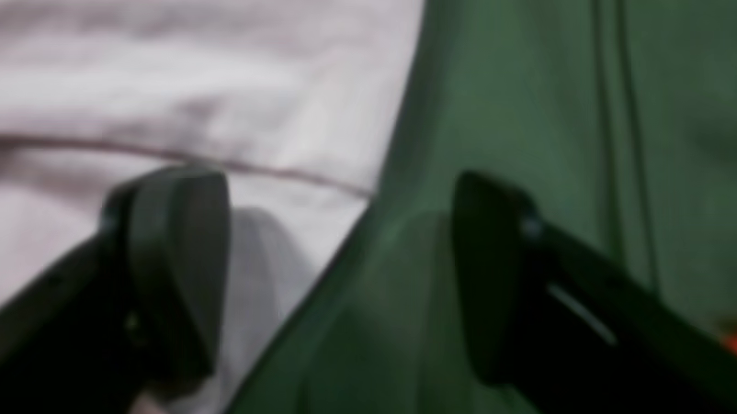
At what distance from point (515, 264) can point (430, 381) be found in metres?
0.031

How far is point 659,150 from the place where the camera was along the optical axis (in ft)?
0.404

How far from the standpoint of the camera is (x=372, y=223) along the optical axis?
106 millimetres

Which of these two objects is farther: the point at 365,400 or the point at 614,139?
the point at 614,139

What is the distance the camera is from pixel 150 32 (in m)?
0.131

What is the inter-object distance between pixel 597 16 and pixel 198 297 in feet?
0.385

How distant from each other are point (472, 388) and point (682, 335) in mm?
42

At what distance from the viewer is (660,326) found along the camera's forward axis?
0.222 feet

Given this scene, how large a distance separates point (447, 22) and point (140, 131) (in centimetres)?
8.1

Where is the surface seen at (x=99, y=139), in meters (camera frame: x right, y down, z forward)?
(-0.064, -0.016, 0.117)

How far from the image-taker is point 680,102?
0.126 meters

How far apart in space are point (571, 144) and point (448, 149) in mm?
29

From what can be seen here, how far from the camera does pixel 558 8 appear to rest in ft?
0.439

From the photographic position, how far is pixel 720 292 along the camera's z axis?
0.114 m

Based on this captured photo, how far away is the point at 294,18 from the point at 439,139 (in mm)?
49

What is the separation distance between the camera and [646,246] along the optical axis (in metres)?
0.117

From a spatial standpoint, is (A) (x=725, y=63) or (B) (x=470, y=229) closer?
(B) (x=470, y=229)

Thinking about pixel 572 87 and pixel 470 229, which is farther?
pixel 572 87

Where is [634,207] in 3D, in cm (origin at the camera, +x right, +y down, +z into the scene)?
(6.1, 0.0, 11.9)

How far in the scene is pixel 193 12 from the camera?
13.2 cm

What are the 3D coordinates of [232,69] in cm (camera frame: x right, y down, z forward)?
(-3.5, -3.5, 12.8)
